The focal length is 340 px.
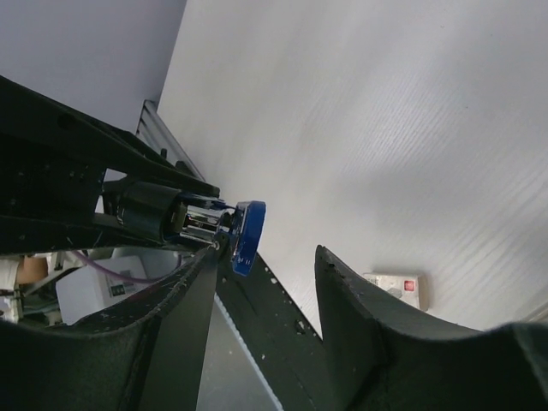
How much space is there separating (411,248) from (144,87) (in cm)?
63.1

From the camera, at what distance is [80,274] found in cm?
65.6

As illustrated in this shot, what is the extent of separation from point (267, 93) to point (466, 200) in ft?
0.885

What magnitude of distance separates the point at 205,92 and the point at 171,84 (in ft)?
0.419

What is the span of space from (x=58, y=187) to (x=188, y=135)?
41.4 cm

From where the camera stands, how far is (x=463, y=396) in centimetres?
4.2

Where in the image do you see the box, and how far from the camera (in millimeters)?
(396, 287), 289 millimeters

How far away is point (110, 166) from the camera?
16.3cm

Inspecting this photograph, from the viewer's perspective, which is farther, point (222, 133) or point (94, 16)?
point (94, 16)

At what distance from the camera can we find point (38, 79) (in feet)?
1.918

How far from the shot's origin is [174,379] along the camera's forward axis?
0.081m

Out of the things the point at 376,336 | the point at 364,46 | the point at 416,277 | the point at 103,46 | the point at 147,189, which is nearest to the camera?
the point at 376,336

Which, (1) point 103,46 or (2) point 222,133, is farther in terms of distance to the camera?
(1) point 103,46

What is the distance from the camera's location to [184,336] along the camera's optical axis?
90 millimetres

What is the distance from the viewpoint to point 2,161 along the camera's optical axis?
152mm

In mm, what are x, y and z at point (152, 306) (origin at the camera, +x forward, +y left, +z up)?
(81, 29, -24)

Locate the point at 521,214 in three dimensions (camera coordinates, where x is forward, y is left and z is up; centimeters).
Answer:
(23.5, -17.5, -0.4)

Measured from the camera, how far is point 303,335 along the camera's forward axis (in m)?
0.391
